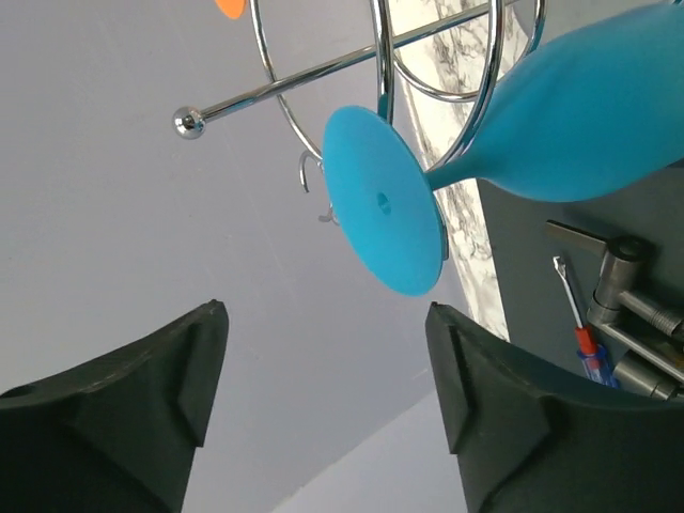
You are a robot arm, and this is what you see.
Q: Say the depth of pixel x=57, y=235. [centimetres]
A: 41.1 centimetres
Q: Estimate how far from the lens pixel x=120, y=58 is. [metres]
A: 0.408 metres
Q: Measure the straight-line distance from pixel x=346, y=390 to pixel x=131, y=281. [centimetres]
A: 31.9 centimetres
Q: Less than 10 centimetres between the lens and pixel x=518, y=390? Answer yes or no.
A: yes
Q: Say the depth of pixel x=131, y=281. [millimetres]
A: 448 millimetres
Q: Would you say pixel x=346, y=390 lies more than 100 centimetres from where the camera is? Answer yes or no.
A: no
